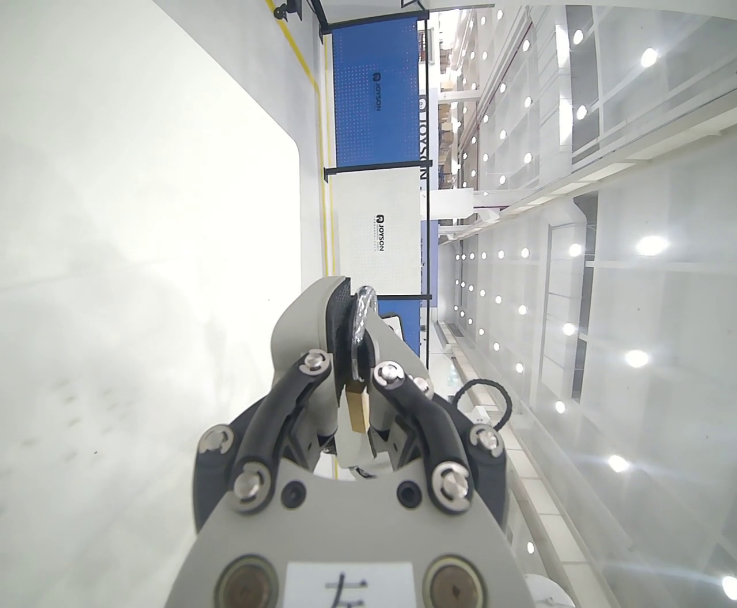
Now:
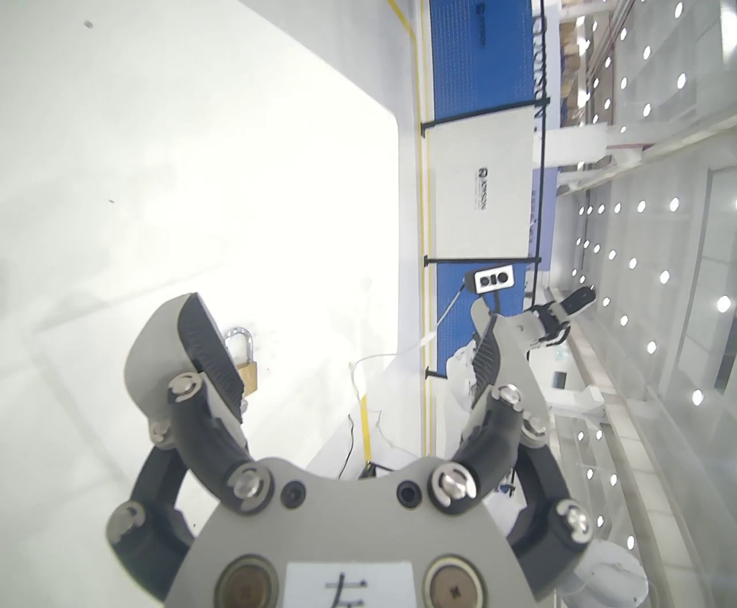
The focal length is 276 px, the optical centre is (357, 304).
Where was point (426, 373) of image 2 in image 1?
hidden
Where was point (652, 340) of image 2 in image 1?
[519, 362]
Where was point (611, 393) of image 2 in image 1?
[494, 410]
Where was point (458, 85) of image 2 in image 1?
[357, 140]
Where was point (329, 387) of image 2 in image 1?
hidden
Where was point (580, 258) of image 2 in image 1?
[459, 295]
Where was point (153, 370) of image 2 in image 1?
moved
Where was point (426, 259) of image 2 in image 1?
hidden
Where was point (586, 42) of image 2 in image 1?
[458, 123]
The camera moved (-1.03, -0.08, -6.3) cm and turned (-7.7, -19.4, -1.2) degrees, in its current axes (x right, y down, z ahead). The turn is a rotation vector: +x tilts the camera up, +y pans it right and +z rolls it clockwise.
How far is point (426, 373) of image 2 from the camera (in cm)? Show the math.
In image 1: hidden, so can't triangulate
Depth by eye ~ 361.5 cm
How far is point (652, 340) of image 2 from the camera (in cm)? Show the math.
In image 1: (519, 362)
Lens distortion: too large to triangulate
Depth by eye ~ 424.1 cm
